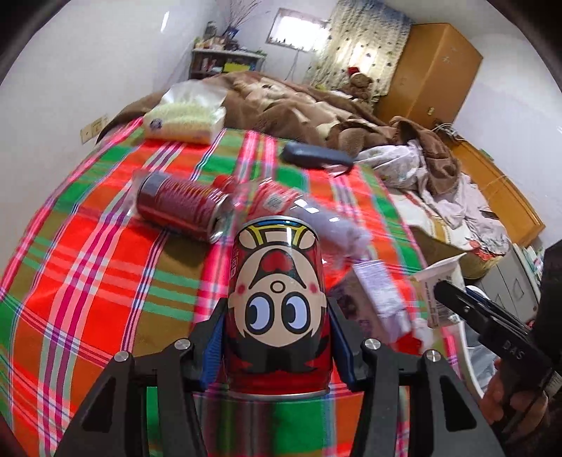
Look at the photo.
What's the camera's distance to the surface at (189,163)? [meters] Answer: roughly 0.276 meters
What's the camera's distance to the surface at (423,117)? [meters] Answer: roughly 1.435 meters
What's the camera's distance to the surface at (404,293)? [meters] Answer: roughly 0.231 meters
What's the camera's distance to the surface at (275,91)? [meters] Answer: roughly 0.787 meters
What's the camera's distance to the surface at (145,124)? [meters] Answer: roughly 0.275 meters
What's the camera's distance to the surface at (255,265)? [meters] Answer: roughly 0.098 meters
